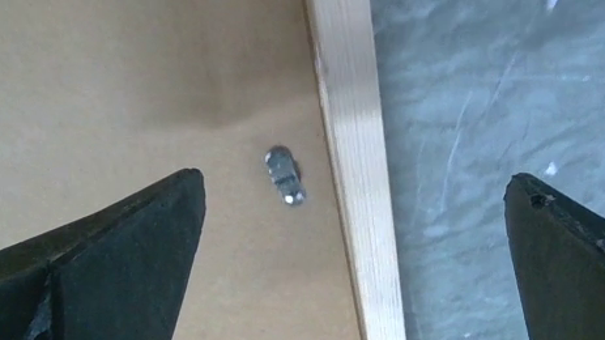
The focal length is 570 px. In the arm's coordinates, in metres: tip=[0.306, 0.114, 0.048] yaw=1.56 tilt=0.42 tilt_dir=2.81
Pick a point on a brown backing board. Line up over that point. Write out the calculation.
Brown backing board: pixel (63, 50)
Where the gripper would land: (347, 144)
Gap right in the picture ≈ -0.074 m
Gap up in the picture ≈ 0.031 m
Picture right, in the arm's axes = (cos(yaw), sin(yaw)) = (cos(1.56), sin(1.56)) = (0.011, 1.000)
Picture up, in the arm's axes = (-sin(yaw), cos(yaw)) = (-1.000, 0.011)
Move = gap right × picture right + gap up × picture up = -0.074 × (0.011, 1.000) + 0.031 × (-1.000, 0.011) = (-0.032, -0.074) m
Target = tip + move = (0.306, 0.114) + (-0.032, -0.074) = (0.274, 0.040) m
Distance to move = √((-0.032)² + (-0.074)²) = 0.081 m
Lined up already (within 0.02 m)? 0.081 ≥ 0.02, so no
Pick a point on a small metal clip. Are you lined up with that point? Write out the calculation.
Small metal clip: pixel (282, 168)
Where the gripper would land: (347, 144)
Gap right in the picture ≈ -0.020 m
Gap up in the picture ≈ -0.012 m
Picture right, in the arm's axes = (cos(yaw), sin(yaw)) = (cos(1.56), sin(1.56)) = (0.011, 1.000)
Picture up, in the arm's axes = (-sin(yaw), cos(yaw)) = (-1.000, 0.011)
Move = gap right × picture right + gap up × picture up = -0.020 × (0.011, 1.000) + (-0.012) × (-1.000, 0.011) = (0.012, -0.020) m
Target = tip + move = (0.306, 0.114) + (0.012, -0.020) = (0.318, 0.094) m
Distance to move = √(0.012² + (-0.020)²) = 0.023 m
Lined up (within 0.02 m)? 0.023 ≥ 0.02, so no
